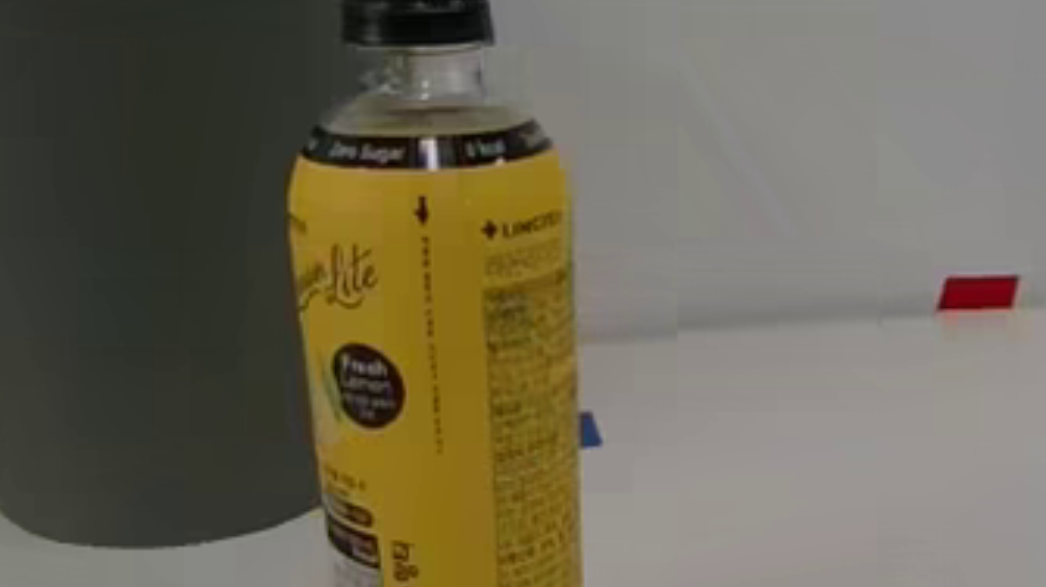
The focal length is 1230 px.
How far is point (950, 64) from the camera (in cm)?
59.6
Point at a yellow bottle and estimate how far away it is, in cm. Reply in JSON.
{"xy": [441, 376], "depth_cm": 26.0}
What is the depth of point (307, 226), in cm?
25.8
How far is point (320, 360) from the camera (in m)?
0.270
